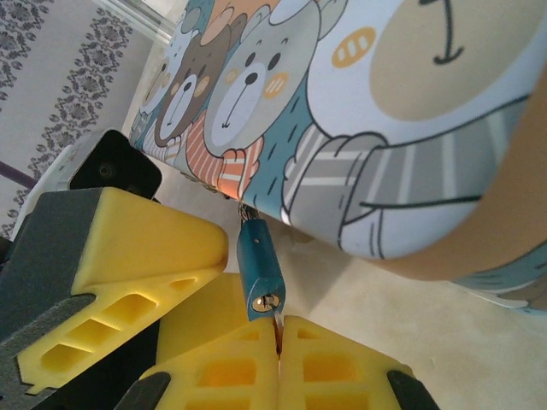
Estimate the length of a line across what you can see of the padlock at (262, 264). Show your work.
Real size ≈ 1.3 cm
Edge pixels: (239, 269), (278, 262)
Apparent size = √((278 − 239)² + (269 − 262)²) = 40 px
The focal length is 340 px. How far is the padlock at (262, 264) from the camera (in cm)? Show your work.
Distance from the camera = focal length × real size ÷ apparent size = 340 × 1.3 ÷ 40 = 11.1 cm
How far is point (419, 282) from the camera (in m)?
0.110
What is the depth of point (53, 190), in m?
0.150
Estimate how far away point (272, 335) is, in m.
0.079
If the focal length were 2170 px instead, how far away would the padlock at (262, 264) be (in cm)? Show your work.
Distance from the camera = focal length × real size ÷ apparent size = 2170 × 1.3 ÷ 40 = 70.5 cm
